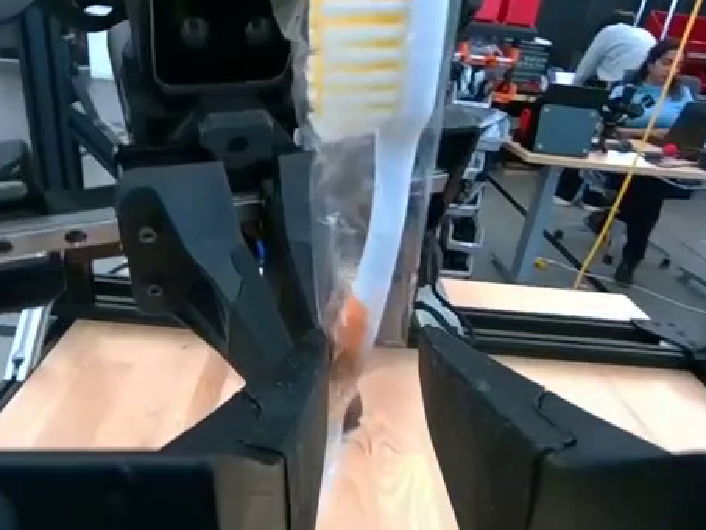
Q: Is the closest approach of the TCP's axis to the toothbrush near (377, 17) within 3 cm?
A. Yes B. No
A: B. No
